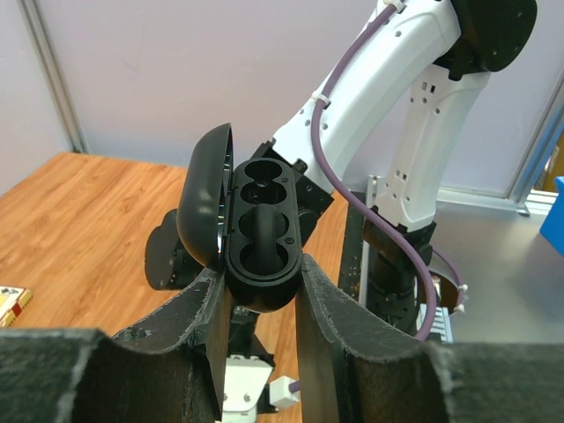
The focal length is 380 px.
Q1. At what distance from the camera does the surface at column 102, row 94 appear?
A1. Approx. 86.6 centimetres.

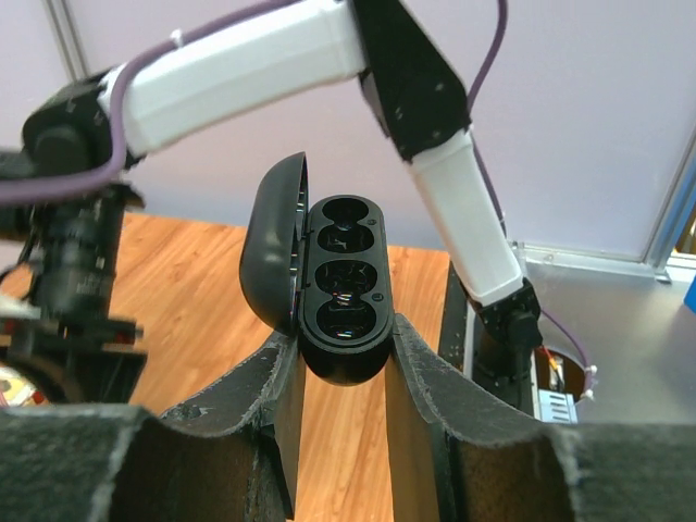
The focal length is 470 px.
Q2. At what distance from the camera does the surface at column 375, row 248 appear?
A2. Approx. 13.5 centimetres.

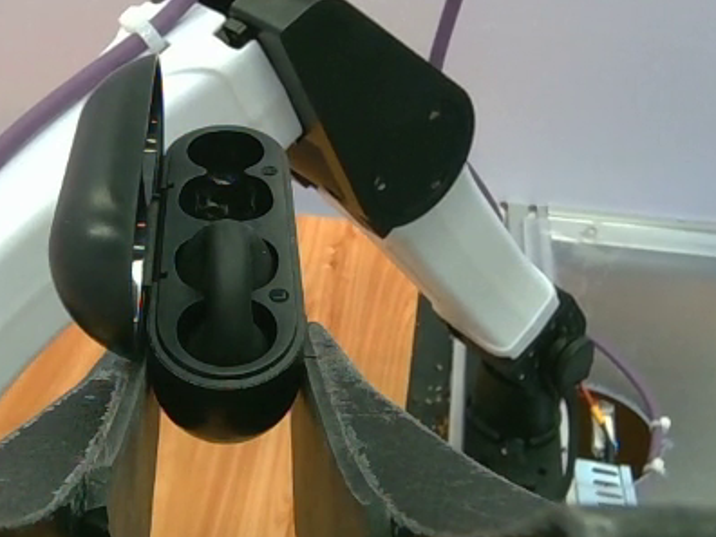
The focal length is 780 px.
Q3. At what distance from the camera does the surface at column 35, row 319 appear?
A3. Approx. 25.1 centimetres.

